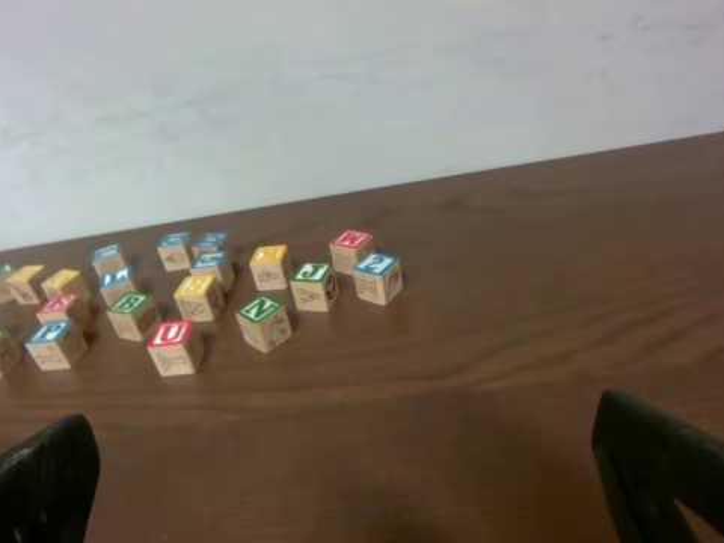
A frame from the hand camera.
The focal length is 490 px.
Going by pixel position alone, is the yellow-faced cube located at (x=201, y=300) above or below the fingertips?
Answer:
above
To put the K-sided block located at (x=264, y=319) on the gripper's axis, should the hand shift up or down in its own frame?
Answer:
down
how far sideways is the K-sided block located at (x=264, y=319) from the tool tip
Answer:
2.1 inches left
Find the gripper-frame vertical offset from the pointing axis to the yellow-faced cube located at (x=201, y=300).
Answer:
5.1 inches down
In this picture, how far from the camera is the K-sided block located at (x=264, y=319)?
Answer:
14.6 inches
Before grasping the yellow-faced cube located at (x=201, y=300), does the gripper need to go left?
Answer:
yes
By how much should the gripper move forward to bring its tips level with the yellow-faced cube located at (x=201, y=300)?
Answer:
11.8 inches
